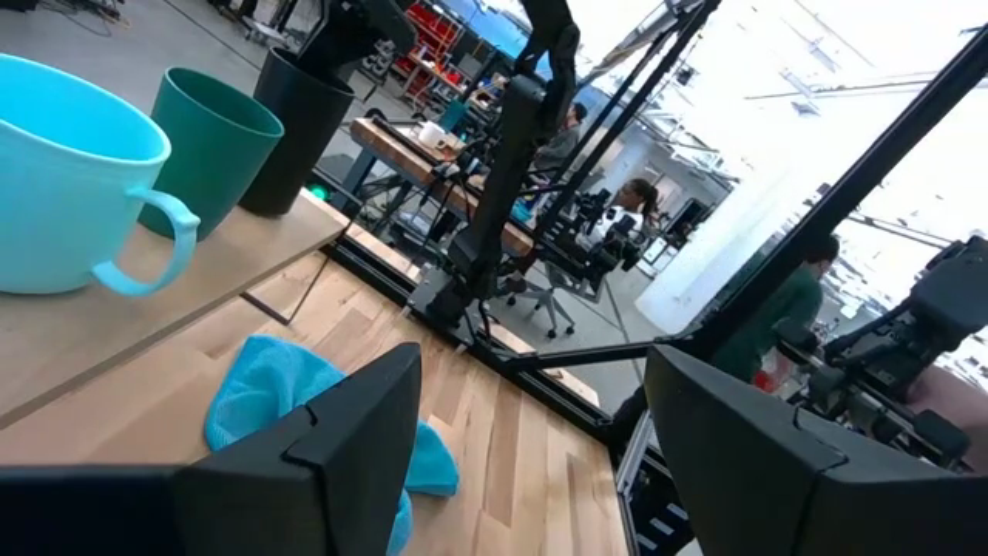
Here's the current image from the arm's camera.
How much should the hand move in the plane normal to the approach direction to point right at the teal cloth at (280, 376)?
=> Left: 220 mm, then down: 193 mm.
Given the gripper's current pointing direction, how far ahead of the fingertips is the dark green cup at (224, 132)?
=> 233 mm.
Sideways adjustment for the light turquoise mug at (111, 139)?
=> Left: 222 mm.
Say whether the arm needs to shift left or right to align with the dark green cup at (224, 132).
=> Left.
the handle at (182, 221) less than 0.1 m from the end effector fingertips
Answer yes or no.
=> No.
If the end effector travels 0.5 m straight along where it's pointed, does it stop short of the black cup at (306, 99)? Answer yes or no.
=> No.
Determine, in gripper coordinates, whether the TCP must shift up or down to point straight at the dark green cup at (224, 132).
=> Up.
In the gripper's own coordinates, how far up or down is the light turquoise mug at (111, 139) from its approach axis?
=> Up: 36 mm.
